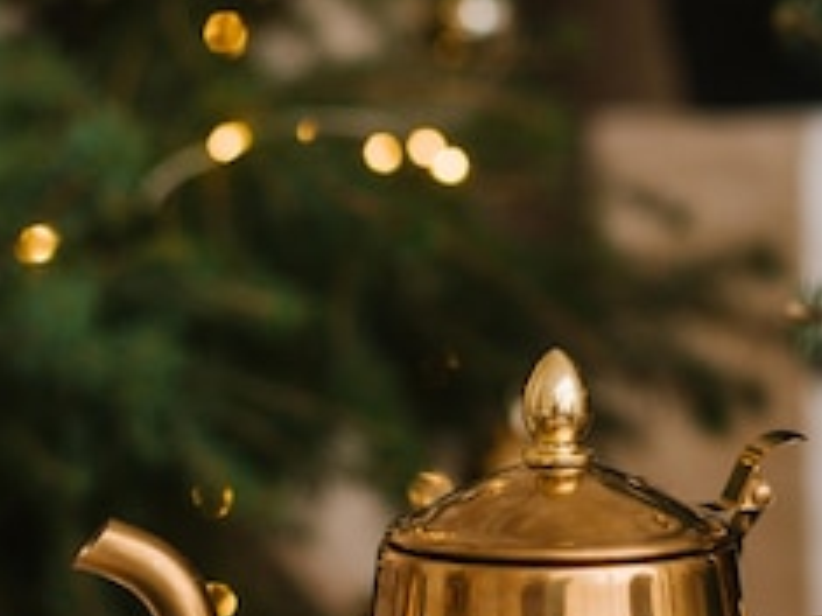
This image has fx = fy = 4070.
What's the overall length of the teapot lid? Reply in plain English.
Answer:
0.079 meters, roughly.
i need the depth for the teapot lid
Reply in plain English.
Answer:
I'd say 0.994 meters.
